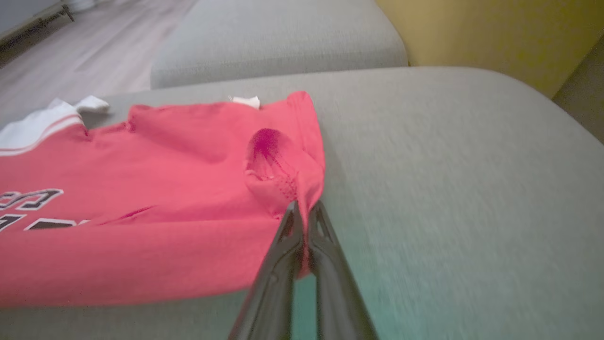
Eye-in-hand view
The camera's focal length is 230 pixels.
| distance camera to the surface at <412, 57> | 50.4 cm |
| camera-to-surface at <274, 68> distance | 44.9 cm |
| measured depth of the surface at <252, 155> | 16.2 cm |
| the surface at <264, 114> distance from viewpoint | 21.2 cm |
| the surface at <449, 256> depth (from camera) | 15.2 cm |
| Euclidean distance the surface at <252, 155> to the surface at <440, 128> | 18.7 cm |
